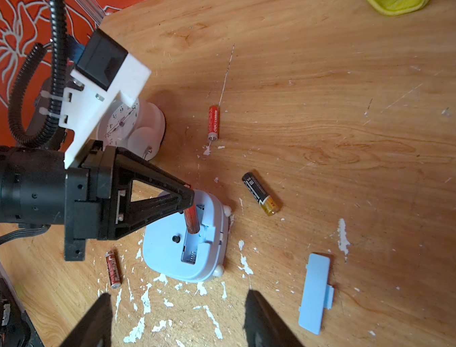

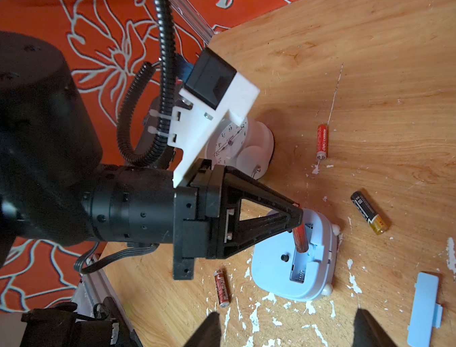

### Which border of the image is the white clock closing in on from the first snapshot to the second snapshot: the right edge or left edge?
right edge

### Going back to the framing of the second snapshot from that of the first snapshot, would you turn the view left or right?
left

